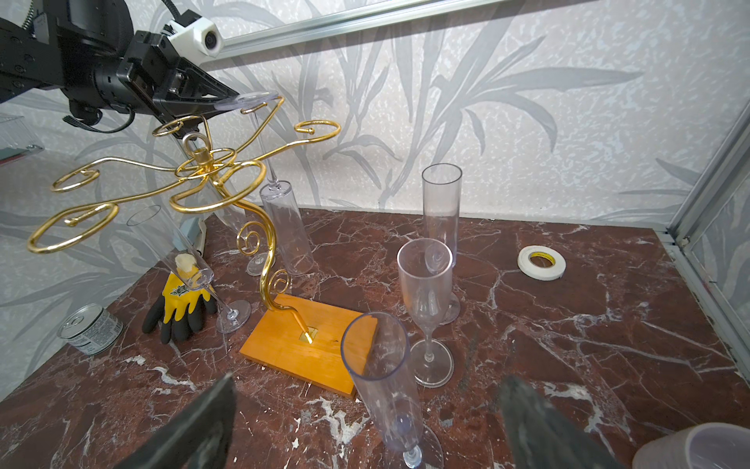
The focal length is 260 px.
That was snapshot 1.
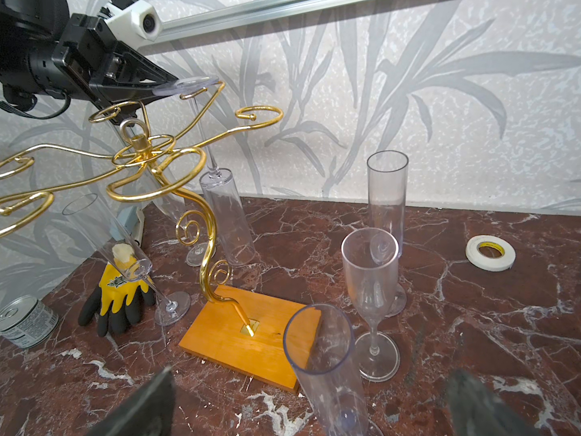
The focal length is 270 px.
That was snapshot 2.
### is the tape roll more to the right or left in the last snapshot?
Right

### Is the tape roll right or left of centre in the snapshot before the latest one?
Right

